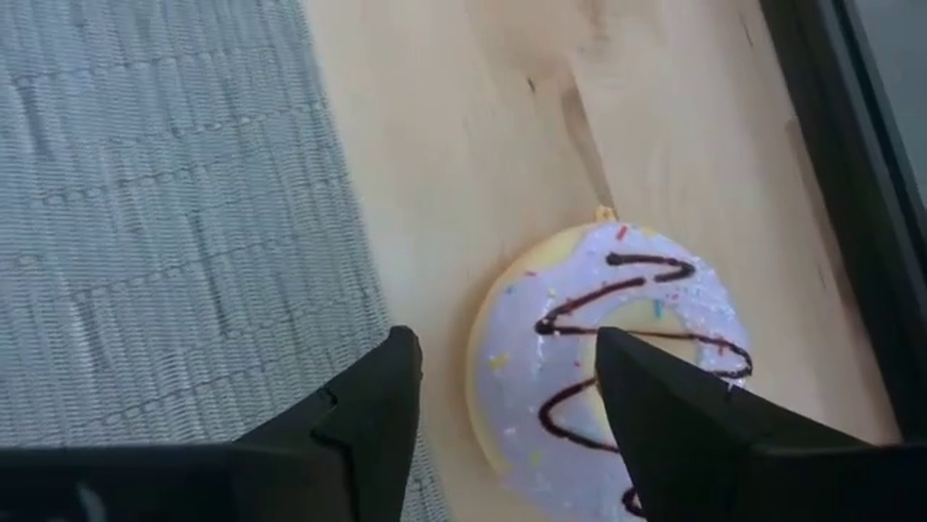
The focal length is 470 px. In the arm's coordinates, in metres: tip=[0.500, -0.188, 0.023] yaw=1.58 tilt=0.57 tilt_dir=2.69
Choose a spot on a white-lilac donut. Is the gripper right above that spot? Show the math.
White-lilac donut: at (543, 370)
Where the gripper would land: (494, 343)
Gap right in the picture: about 0.012 m
Gap up in the picture: about -0.007 m
Picture right, in the arm's axes = (cos(yaw), sin(yaw)) = (cos(1.58), sin(1.58)) = (-0.009, 1.000)
Picture up, in the arm's axes = (-sin(yaw), cos(yaw)) = (-1.000, -0.009)
Move = gap right * picture right + gap up * picture up = 0.012 * (-0.009, 1.000) + (-0.007) * (-1.000, -0.009) = (0.007, 0.012) m
New position = tip + move = (0.500, -0.188) + (0.007, 0.012) = (0.507, -0.176) m
Distance to move = sqrt(0.007^2 + 0.012^2) = 0.014 m
Lined up (within 0.02 m)? 0.014 < 0.02, so yes
